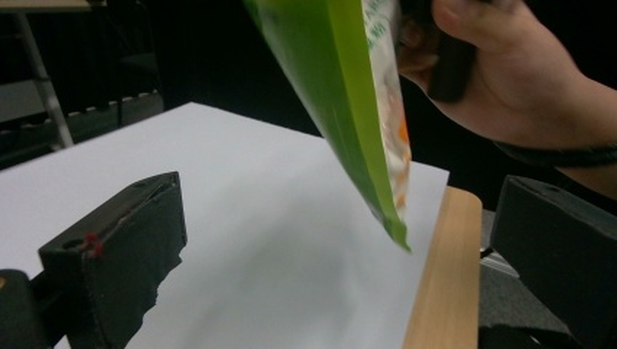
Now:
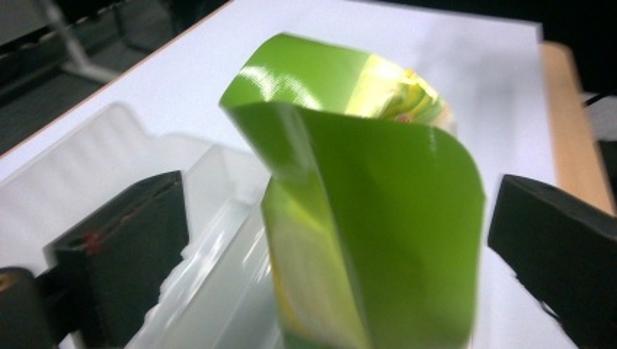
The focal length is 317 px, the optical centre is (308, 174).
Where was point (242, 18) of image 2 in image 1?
[154, 132]
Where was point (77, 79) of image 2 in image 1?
hidden
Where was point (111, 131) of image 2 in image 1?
out of view
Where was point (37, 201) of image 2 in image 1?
out of view
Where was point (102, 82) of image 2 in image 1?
hidden
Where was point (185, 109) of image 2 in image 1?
out of view
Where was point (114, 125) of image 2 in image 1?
out of view
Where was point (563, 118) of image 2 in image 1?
[452, 290]
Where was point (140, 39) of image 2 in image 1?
hidden
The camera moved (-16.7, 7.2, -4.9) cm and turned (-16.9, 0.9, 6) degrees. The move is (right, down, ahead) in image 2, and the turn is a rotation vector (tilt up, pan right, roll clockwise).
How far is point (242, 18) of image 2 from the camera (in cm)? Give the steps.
In image 1: (154, 132)
Lens distortion: small
Without the rotation = (154, 132) rotated by (16.9, -0.9, -6) degrees = (126, 48)
Shift in x = 126 − 242 = -116 px
Pixels from centre = 126 − 308 = -182 px
Depth = (focal length × move right − pixels from centre × move ahead) ÷ shift = (317 × (-16.7) − (-182) × (-4.9)) ÷ (-116) = (-5293.9 − 891.8) ÷ (-116) = -6185.7 ÷ (-116) = 53.3 cm
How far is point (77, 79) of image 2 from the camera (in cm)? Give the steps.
In image 1: hidden, so can't triangulate
Depth ≈ 155.0 cm
